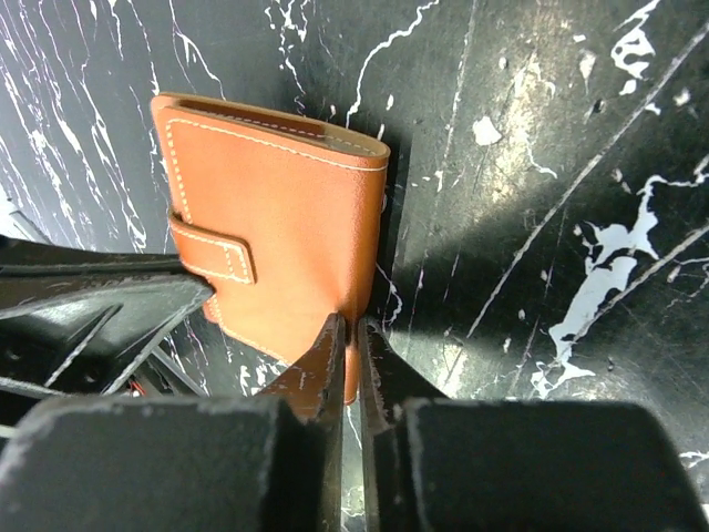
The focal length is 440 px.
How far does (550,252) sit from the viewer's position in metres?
0.098

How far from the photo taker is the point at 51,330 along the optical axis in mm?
164

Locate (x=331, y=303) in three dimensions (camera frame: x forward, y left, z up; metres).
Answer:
(0.141, 0.009, -0.011)

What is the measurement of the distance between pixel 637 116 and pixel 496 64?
0.028m

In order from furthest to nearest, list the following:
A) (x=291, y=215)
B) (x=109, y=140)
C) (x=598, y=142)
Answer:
1. (x=109, y=140)
2. (x=291, y=215)
3. (x=598, y=142)

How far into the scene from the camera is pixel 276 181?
124mm

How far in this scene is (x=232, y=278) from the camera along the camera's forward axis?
0.529 ft

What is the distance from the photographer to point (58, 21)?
21.5cm

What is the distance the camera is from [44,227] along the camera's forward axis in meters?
0.472

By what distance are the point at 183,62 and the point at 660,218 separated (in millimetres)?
160

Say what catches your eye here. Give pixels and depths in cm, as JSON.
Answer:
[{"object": "card holder", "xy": [277, 211], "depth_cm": 13.1}]

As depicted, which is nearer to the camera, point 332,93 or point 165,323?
point 332,93

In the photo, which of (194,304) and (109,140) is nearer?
(194,304)

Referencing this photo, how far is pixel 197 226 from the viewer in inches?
6.00

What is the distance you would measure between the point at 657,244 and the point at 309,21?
9.8 centimetres

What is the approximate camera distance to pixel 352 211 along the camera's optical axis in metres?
0.117

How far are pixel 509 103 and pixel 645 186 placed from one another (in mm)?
31

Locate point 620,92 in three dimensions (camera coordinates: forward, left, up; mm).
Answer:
(76, -46, 31)
